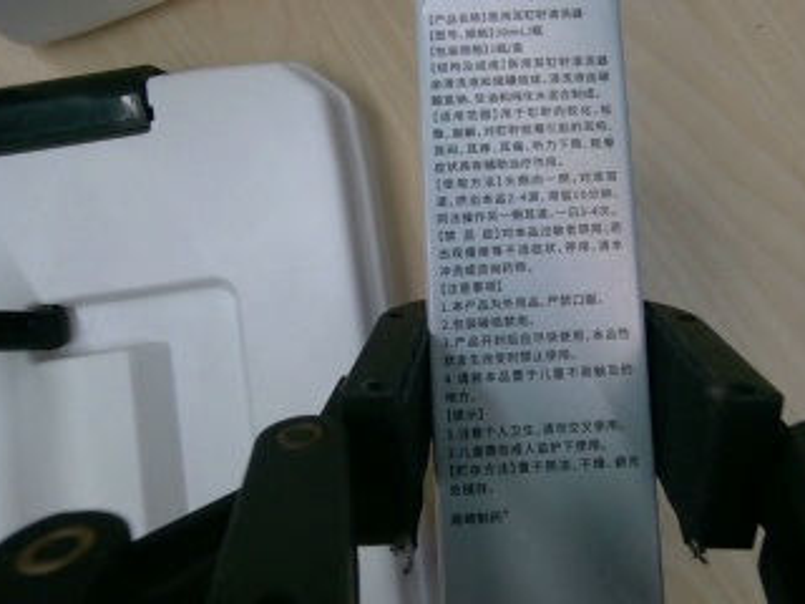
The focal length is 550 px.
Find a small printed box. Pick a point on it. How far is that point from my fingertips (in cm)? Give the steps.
Where the fingertips would meet: at (522, 333), depth: about 11.2 cm
Small printed box: at (532, 252), depth: about 8.5 cm
Ahead = object depth - fingertip depth = 8.5 - 11.2 = -2.7 cm
Right of the fingertips: about -0.1 cm
Down from the fingertips: about -1.4 cm
Total distance = sqrt(ahead^2 + right^2 + down^2) = sqrt((-2.7)^2 + (-0.1)^2 + (-1.4)^2) = 3.0 cm
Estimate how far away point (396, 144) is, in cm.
18.2
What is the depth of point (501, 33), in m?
0.088
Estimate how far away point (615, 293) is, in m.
0.084
